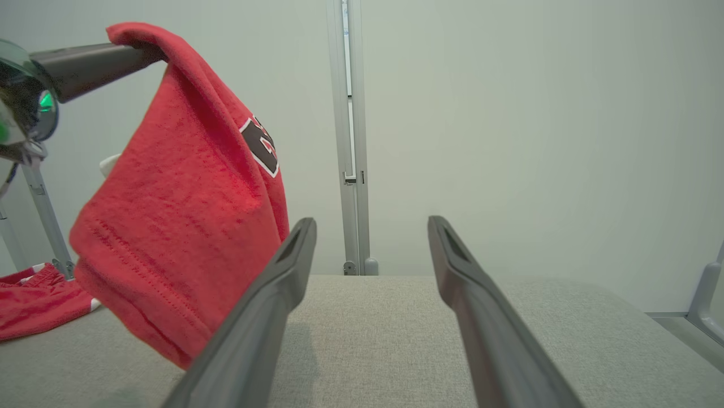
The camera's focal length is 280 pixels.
Operator: Which is nearer to the camera, would you say: the point at x=288, y=58 or the point at x=321, y=298?
Robot: the point at x=321, y=298
Operator: Which is nearer to the camera, would you say: the point at x=159, y=366 or the point at x=638, y=35?
Robot: the point at x=159, y=366
Operator: Which is nearer to the camera, would you say: the point at x=593, y=310 or the point at x=496, y=94?
Robot: the point at x=593, y=310
Operator: Tell me how far into the scene the point at x=319, y=386 sits, measured from the camera. Give it in metres. A rough figure will do.
Robot: approx. 0.27 meters
Operator: Straight-line distance, the point at x=496, y=94 to the point at x=593, y=310 (metres)? A rough figure will do.
Robot: approx. 0.40 meters
Operator: What is the true 3D distance from the point at x=288, y=58 to the point at x=319, y=386 (metres)? A rough figure will do.
Robot: approx. 0.58 meters
